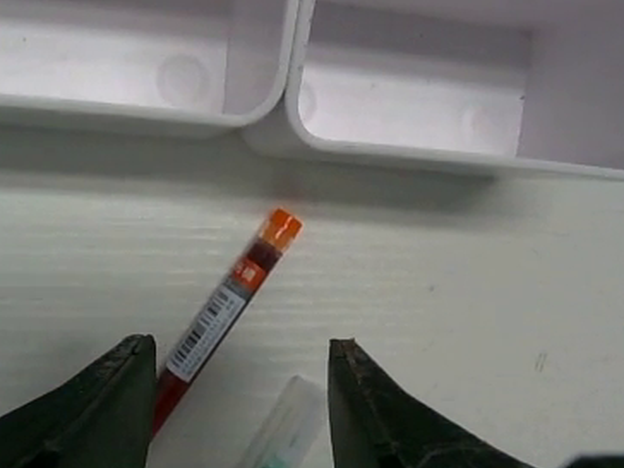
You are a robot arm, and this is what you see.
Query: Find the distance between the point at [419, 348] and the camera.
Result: About 222 mm.
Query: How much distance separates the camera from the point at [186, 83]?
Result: About 195 mm.
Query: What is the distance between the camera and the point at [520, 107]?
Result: About 220 mm.
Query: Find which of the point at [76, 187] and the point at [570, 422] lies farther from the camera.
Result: The point at [570, 422].
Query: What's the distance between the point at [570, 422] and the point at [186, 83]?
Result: About 173 mm.
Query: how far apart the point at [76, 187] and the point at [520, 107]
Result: About 139 mm.
